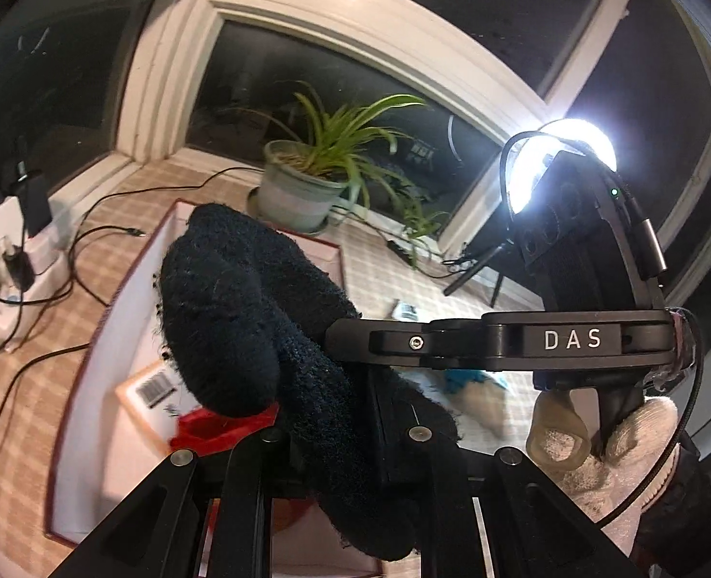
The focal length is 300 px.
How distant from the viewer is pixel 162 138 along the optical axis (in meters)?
0.43

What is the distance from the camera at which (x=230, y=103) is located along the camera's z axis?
458 mm

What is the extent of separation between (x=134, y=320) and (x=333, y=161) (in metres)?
0.37

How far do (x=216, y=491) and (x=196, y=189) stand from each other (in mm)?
519

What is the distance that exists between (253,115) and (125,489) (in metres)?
0.60

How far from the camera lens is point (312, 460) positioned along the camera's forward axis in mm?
68

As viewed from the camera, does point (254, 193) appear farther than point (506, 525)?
Yes

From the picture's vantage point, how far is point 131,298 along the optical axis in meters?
0.19

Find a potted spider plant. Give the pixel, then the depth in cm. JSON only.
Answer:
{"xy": [304, 188], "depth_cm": 41.1}

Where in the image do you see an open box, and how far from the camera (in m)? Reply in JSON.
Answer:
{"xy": [106, 347], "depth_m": 0.148}

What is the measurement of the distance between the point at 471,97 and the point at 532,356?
0.55m

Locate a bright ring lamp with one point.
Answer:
[530,168]

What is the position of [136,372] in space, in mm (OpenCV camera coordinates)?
(-200, 74, 210)

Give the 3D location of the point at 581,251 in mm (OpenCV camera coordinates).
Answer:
(106, -19, 109)

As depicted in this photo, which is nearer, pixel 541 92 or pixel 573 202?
pixel 573 202

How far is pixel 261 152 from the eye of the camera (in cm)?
54.1

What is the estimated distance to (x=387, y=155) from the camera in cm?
56.3

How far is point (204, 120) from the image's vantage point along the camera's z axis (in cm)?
47.2

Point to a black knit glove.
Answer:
(255,313)

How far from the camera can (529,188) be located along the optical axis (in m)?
0.44

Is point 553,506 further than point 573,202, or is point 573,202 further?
point 573,202
